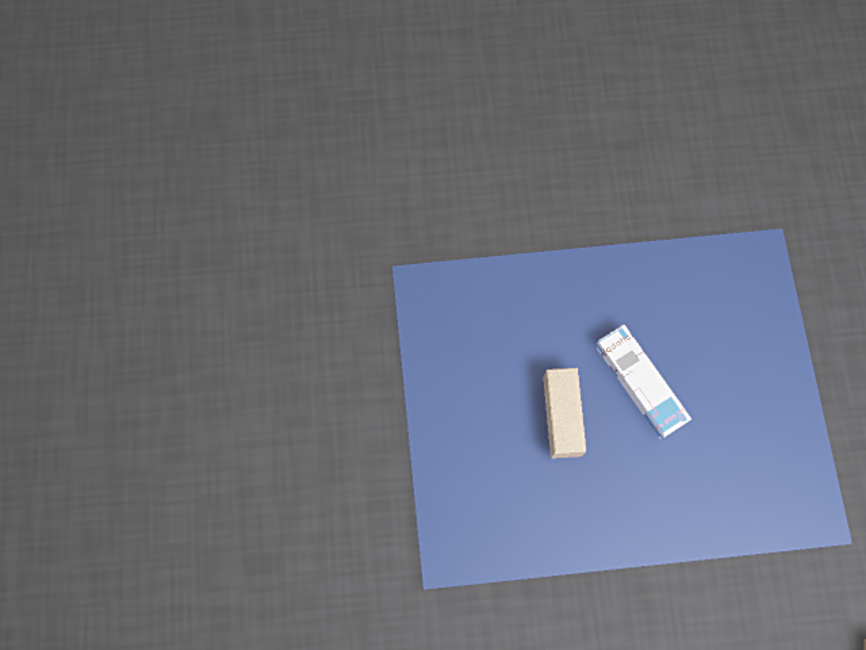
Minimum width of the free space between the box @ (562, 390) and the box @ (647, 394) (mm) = 24
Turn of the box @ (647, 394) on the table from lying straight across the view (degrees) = 58
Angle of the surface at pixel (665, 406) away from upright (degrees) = 90
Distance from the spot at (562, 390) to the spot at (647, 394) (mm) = 55
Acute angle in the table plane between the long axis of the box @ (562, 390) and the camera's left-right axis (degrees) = 87
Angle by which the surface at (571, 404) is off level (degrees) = 0
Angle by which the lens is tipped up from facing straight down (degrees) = 16
